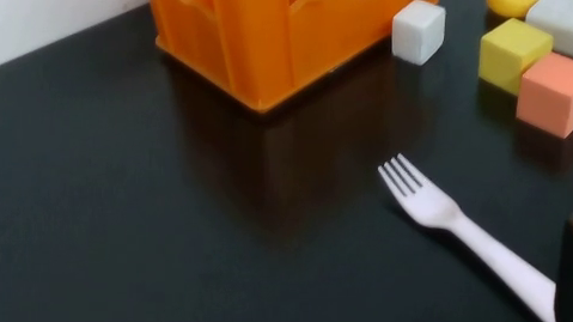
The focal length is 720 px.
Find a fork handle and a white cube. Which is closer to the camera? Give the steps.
Fork handle: pixel (530, 284), depth ~ 36.6 cm
White cube: pixel (418, 24), depth ~ 53.3 cm
Compare the depths: 36.6 < 53.3
Answer: fork handle
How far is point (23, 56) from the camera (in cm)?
59.6
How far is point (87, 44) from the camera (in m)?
0.604
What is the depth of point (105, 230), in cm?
43.5
